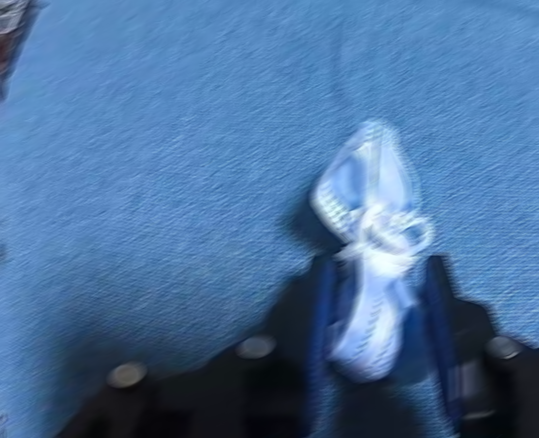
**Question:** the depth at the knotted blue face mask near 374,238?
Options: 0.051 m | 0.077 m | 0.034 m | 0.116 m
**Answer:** 0.116 m

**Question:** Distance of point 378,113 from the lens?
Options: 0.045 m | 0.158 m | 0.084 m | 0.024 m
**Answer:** 0.158 m

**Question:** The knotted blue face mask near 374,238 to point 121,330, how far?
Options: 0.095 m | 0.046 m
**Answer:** 0.095 m

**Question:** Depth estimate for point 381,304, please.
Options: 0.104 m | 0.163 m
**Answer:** 0.104 m

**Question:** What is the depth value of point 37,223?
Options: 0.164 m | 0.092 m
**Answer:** 0.164 m

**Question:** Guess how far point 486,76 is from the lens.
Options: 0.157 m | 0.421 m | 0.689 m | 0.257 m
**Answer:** 0.157 m

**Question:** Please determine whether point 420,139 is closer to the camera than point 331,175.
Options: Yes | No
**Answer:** No

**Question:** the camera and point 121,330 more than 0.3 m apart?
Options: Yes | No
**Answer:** No

